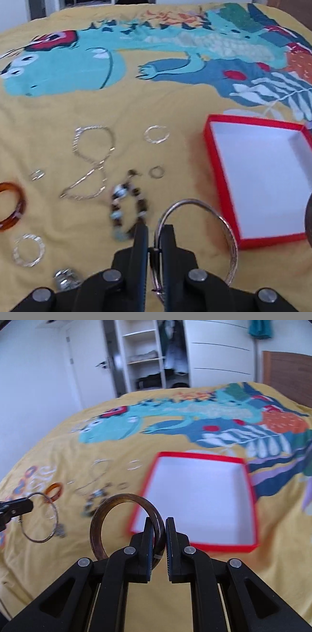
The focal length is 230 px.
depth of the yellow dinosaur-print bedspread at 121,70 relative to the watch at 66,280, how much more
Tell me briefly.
It's 11.9 inches deeper.
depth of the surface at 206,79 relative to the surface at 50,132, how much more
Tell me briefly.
It's 5.5 inches deeper.
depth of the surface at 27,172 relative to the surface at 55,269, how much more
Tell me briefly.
It's 3.5 inches deeper.
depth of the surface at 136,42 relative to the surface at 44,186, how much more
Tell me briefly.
It's 13.3 inches deeper.
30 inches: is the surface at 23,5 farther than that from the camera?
Yes
